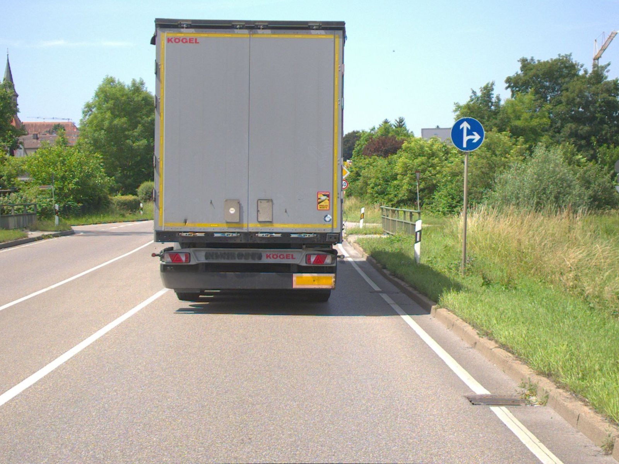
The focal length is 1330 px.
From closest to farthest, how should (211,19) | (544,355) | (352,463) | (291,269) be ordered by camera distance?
(352,463)
(544,355)
(211,19)
(291,269)

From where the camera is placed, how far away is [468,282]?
2081cm

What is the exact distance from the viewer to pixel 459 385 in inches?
441

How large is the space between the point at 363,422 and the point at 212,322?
751 centimetres

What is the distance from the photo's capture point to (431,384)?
11223 mm

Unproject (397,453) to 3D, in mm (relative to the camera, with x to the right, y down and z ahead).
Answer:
(543, 1359, 8194)

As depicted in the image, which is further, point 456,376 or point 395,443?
point 456,376

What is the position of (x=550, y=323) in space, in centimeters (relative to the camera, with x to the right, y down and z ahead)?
(259, 98, 1425)

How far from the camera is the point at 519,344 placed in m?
12.4

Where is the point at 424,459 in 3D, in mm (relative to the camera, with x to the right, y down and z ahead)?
(696, 1370, 8028)

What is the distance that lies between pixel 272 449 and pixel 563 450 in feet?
5.97

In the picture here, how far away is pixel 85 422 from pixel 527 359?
4.46 metres

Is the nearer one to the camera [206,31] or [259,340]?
[259,340]

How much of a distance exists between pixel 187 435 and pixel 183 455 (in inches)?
24.4

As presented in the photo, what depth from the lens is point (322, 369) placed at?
12167 mm

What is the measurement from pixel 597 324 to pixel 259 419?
19.9ft

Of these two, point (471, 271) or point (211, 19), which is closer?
point (211, 19)

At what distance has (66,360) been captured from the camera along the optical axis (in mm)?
12660

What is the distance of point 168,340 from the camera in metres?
14.6

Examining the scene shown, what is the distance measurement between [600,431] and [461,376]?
3407 mm

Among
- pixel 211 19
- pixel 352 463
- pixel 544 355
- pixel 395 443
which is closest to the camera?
pixel 352 463

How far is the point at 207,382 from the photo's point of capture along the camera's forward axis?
11.4 metres

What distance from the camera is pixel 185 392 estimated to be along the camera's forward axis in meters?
10.7
